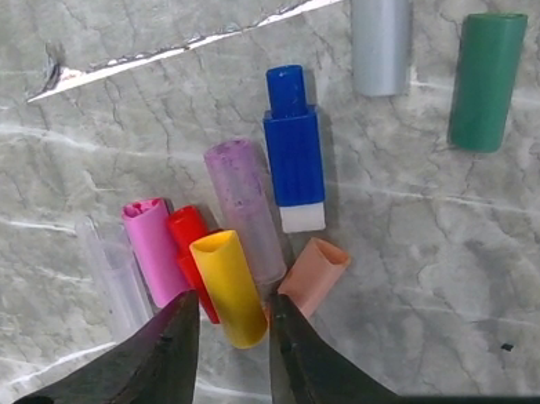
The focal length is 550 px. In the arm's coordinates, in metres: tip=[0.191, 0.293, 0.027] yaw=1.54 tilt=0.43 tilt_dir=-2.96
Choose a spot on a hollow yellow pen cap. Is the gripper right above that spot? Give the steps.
Hollow yellow pen cap: at (217, 254)
Going straight down, the gripper lands at: (230, 305)
Error right in the picture ≈ -0.002 m
Error up in the picture ≈ 0.019 m
Picture right, in the arm's axes = (cos(yaw), sin(yaw)) = (cos(1.54), sin(1.54)) = (0.031, 1.000)
Picture up, in the arm's axes = (-sin(yaw), cos(yaw)) = (-1.000, 0.031)
Move = error right * picture right + error up * picture up = -0.002 * (0.031, 1.000) + 0.019 * (-1.000, 0.031) = (-0.019, -0.001) m
Goal = tip + move = (0.191, 0.293) + (-0.019, -0.001) = (0.172, 0.292) m
Distance to move = sqrt((-0.019)^2 + (-0.001)^2) = 0.019 m
Lined up (within 0.02 m)? 0.019 < 0.02, so yes
